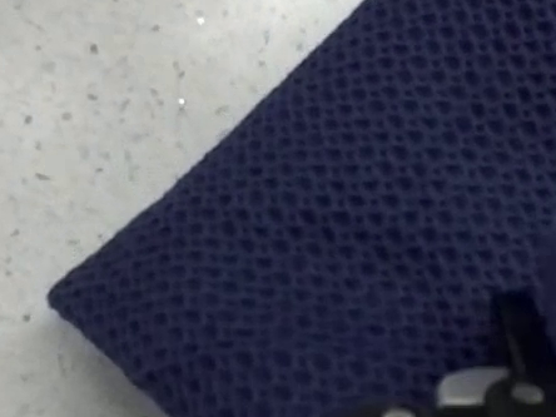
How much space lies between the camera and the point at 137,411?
25.1cm

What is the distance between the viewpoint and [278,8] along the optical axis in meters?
0.265

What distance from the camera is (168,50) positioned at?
0.862ft

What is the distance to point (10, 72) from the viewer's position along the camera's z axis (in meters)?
0.260

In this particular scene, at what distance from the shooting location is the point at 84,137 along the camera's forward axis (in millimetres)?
259

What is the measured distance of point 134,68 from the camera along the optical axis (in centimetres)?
26.2

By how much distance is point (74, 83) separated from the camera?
0.260 m

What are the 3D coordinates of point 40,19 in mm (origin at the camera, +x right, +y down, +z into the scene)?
(-64, -51, 262)

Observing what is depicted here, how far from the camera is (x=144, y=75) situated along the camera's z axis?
262 millimetres

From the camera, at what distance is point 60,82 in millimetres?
260
